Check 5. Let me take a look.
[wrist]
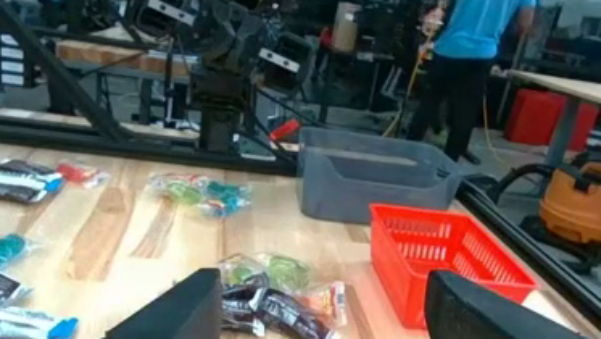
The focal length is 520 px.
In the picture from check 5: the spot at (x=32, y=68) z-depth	77.8 cm.
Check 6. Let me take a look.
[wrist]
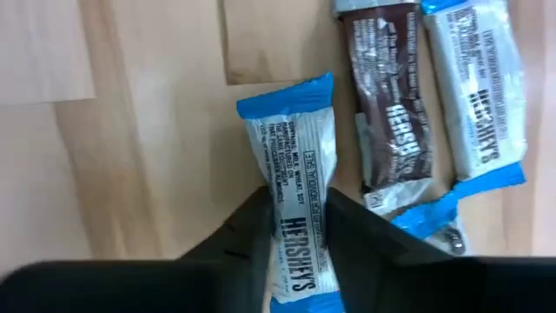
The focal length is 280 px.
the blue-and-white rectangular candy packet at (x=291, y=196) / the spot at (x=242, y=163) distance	2.4 cm.
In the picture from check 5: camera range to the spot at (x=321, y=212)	62.5 cm.
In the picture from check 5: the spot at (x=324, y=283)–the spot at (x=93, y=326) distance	20.5 cm.
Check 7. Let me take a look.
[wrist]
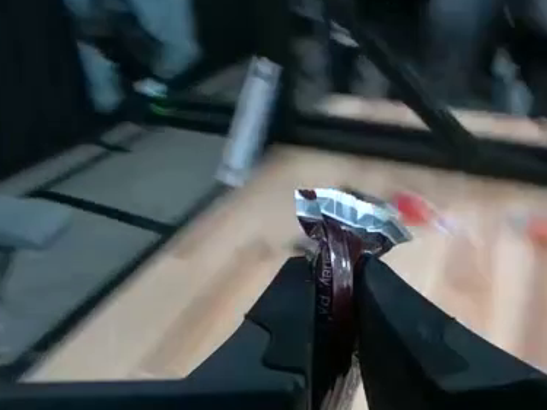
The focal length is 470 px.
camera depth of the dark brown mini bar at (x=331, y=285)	9.2 cm.
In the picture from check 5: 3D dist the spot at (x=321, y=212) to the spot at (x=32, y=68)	49.1 cm.
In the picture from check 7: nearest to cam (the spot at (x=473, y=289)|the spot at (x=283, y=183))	The spot at (x=473, y=289).
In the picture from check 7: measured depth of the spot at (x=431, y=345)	6.6 cm.
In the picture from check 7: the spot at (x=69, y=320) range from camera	36.4 cm.
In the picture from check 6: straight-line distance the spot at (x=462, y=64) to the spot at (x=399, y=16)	3.3 cm.
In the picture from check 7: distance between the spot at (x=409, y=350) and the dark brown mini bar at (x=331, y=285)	2.7 cm.
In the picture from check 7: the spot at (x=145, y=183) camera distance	237.0 cm.
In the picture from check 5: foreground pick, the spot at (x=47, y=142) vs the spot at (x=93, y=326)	The spot at (x=93, y=326).
